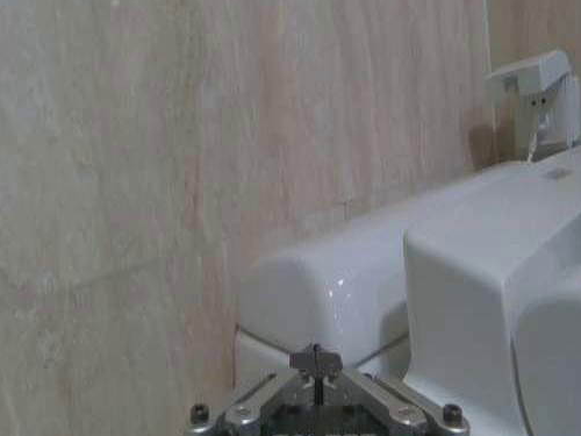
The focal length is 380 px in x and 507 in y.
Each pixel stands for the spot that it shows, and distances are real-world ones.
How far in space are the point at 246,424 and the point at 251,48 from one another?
1.190 feet

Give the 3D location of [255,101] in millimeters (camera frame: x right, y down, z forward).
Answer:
(-39, -97, 431)

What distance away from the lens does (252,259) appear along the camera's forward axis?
41.9 centimetres

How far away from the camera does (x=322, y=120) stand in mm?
493

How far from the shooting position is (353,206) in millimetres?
521

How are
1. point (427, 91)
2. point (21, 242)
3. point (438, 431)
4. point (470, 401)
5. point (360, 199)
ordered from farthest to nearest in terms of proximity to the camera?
point (427, 91)
point (360, 199)
point (21, 242)
point (470, 401)
point (438, 431)

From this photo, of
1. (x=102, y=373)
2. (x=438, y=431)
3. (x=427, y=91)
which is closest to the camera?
(x=438, y=431)

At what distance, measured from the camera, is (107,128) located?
1.107 feet

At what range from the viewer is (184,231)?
1.228 ft

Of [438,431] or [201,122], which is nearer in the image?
[438,431]

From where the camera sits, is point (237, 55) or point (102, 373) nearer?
point (102, 373)

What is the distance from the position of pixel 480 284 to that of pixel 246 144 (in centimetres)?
28.4

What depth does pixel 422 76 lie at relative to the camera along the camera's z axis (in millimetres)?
633

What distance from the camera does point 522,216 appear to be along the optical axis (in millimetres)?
252

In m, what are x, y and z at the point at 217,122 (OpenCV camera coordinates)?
(-0.075, -0.074, 0.402)

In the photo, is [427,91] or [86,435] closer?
[86,435]

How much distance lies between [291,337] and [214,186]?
16.0 centimetres

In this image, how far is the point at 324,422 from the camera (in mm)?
136

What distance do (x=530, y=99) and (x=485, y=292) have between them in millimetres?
631

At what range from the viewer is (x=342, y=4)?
521 mm

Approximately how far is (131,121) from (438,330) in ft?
0.951

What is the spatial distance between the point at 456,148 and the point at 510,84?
11.6 cm

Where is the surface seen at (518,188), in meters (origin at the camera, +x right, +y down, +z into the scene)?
(0.184, -0.017, 0.299)
